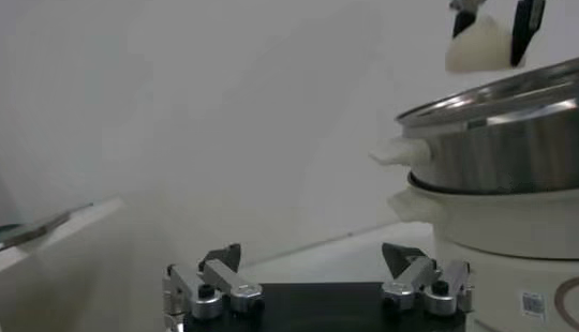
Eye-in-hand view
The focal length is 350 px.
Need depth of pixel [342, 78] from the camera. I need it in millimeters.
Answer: Approx. 669 millimeters.
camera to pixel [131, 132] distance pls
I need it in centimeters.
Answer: Approx. 69.9 centimeters.
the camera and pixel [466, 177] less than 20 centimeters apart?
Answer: No.
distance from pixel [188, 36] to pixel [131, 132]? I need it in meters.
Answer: Approx. 0.217 meters.
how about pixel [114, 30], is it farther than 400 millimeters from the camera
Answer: Yes.
